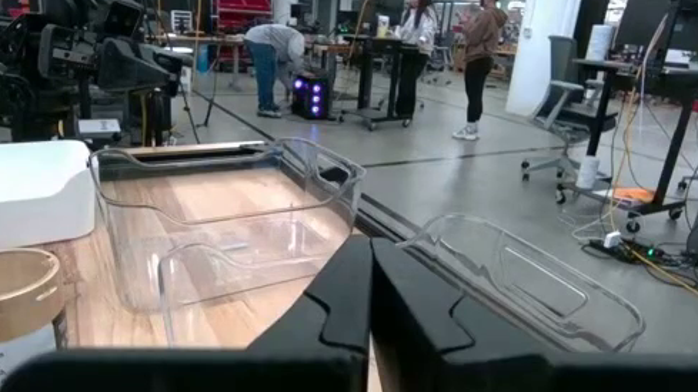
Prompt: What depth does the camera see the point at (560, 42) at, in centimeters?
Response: 351

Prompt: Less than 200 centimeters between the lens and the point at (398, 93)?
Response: No.

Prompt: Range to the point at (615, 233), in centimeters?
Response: 298

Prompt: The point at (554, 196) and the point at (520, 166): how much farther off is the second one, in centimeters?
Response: 63

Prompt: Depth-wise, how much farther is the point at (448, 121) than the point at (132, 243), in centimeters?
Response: 500

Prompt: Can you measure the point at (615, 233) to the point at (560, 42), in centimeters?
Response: 149

